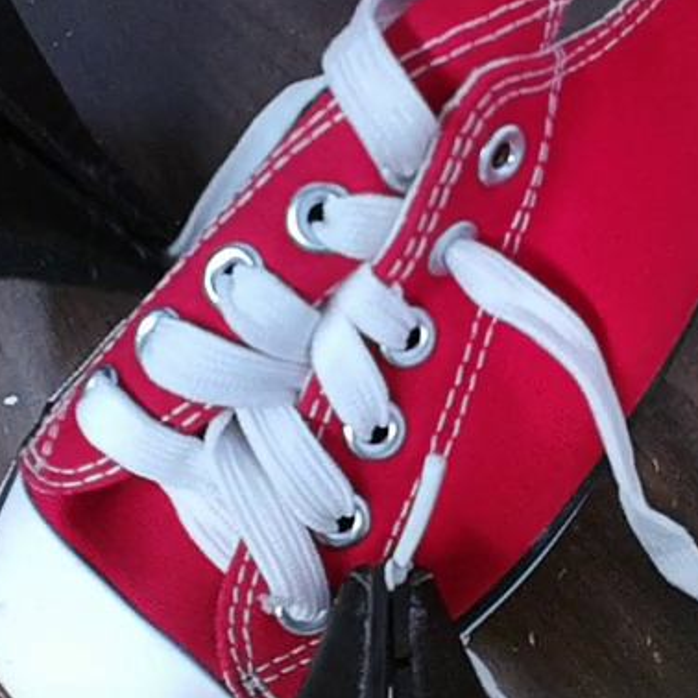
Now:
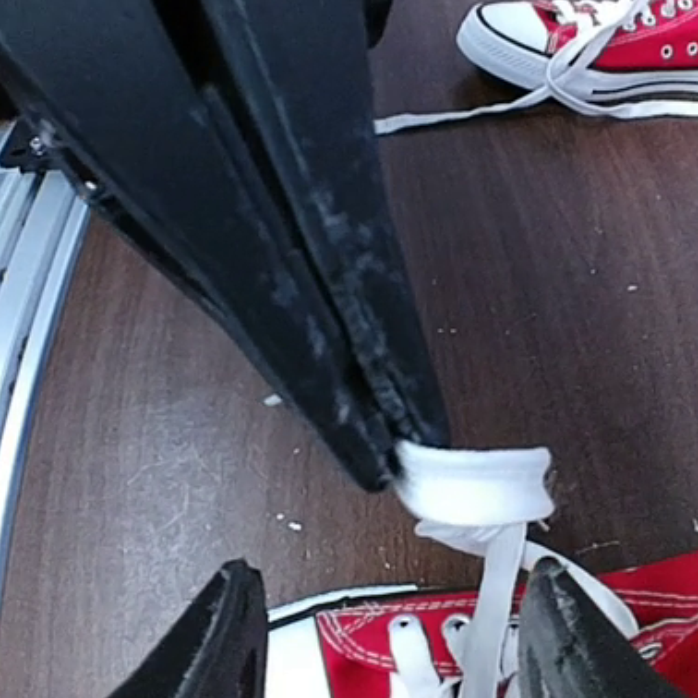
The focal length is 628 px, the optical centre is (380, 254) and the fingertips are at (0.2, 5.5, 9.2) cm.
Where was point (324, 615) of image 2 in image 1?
[23, 457]
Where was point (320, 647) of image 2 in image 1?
[35, 504]
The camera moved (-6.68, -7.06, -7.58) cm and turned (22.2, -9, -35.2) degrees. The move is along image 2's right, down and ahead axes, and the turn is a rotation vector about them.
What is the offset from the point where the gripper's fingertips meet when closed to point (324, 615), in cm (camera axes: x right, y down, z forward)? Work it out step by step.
Same point in image 1: (23, 457)
Lens distortion: too large to triangulate
Depth ≈ 16.7 cm
Right of the camera ≈ -1.7 cm
Down from the camera ≈ 10.9 cm
From the fingertips = (right, down, depth) − fingertips = (-1.7, 10.9, 16.7) − (0.2, 5.5, 9.2) = (-1.9, 5.4, 7.5) cm
Is that point where the fingertips would close? no
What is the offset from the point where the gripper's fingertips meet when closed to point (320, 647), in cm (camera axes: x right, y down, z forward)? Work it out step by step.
Same point in image 1: (35, 504)
Lens distortion: too large to triangulate
Depth ≈ 15.7 cm
Right of the camera ≈ -1.7 cm
Down from the camera ≈ 11.4 cm
From the fingertips = (right, down, depth) − fingertips = (-1.7, 11.4, 15.7) − (0.2, 5.5, 9.2) = (-1.9, 5.9, 6.5) cm
Is that point where the fingertips would close? no
